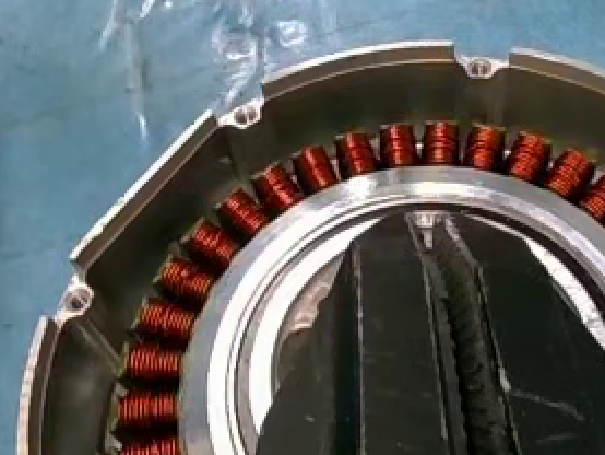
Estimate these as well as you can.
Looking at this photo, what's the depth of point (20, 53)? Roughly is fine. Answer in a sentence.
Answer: The estimated depth of point (20, 53) from the camera is 188 mm.
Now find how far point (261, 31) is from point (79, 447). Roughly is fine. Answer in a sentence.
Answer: Point (261, 31) lies at a distance from point (79, 447) of about 100 mm.
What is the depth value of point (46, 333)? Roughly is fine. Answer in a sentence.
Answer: The camera is separated from point (46, 333) by 108 mm.
